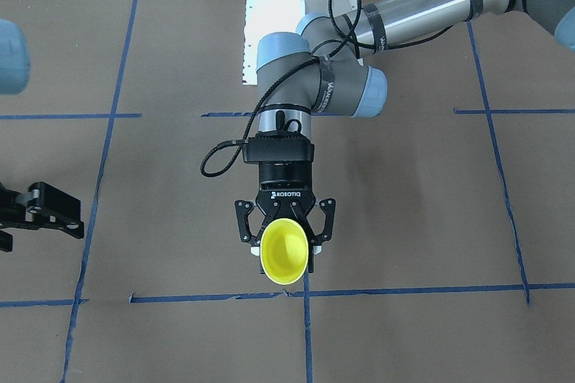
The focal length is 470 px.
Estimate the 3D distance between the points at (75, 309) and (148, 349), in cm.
15.2
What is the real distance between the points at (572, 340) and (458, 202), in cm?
32.2
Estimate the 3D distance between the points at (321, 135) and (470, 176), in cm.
31.8
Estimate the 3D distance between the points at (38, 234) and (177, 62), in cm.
46.6
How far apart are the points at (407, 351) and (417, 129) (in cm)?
47.1
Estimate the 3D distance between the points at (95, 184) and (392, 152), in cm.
59.1
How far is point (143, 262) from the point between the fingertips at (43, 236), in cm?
27.7
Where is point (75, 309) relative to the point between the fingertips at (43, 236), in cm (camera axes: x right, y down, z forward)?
-9.4, 12.5, 23.7
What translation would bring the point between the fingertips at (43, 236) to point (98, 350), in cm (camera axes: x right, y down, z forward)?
-4.0, 18.8, 20.9
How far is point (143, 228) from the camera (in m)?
0.877
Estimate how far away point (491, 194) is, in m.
0.934
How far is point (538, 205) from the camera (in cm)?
92.9
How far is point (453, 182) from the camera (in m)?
0.946
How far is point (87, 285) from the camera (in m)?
0.820
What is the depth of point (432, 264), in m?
0.870
